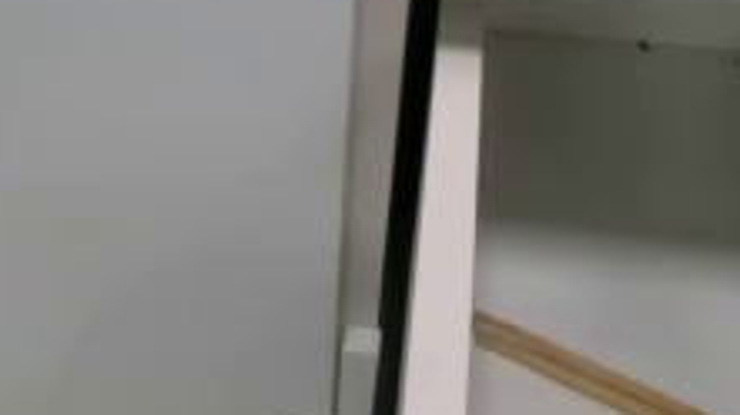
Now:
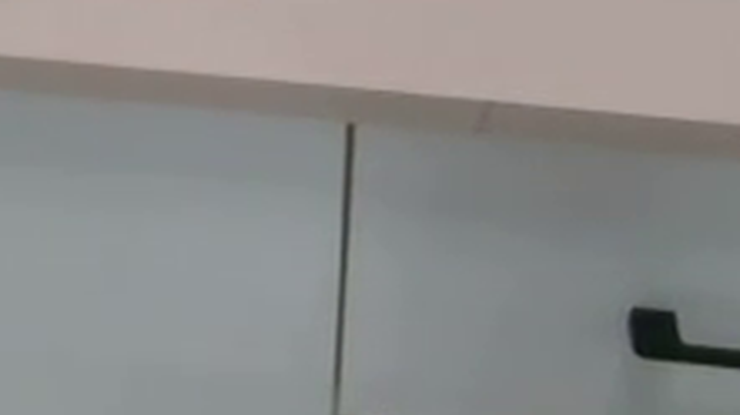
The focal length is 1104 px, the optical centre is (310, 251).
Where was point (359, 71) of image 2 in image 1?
out of view
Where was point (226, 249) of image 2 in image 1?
out of view
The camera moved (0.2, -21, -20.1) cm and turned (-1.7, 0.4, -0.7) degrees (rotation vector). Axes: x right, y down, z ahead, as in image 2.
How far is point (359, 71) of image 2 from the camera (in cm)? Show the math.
Match in image 1: out of view, so can't triangulate
Depth by eye ≈ 43.6 cm
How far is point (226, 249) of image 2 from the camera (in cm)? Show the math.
Match in image 1: out of view, so can't triangulate
Depth by eye ≈ 52.1 cm
